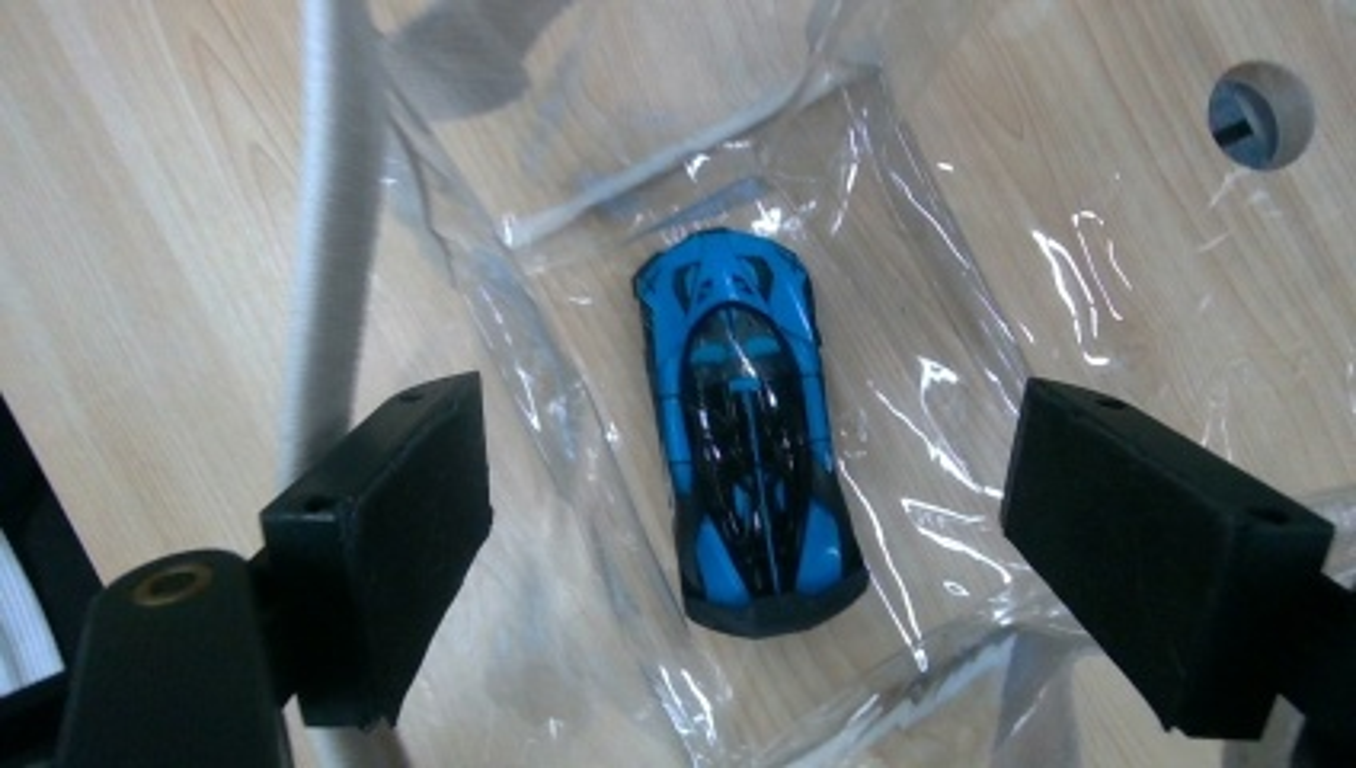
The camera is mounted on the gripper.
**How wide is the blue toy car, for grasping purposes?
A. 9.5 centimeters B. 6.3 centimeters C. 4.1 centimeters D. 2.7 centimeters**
B.

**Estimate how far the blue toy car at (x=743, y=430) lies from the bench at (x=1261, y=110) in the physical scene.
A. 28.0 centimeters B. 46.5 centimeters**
A.

